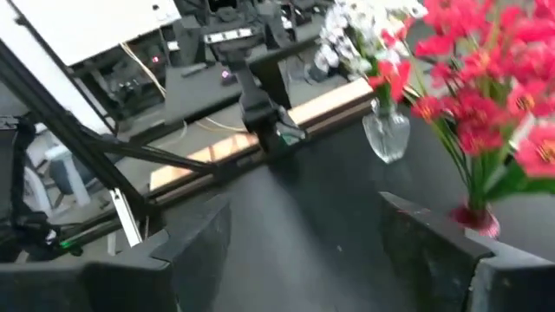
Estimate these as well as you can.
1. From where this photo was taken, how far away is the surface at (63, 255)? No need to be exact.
It's about 69 cm away.
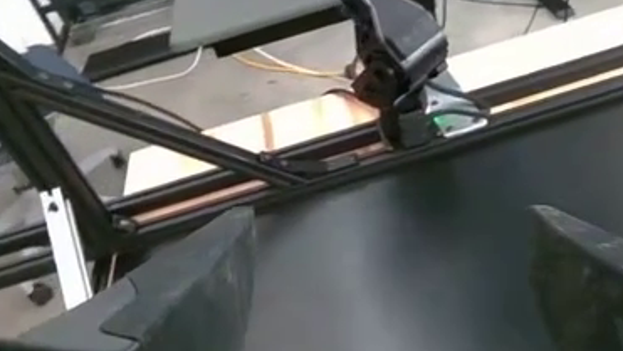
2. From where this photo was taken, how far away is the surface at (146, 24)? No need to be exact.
It's about 320 cm away.
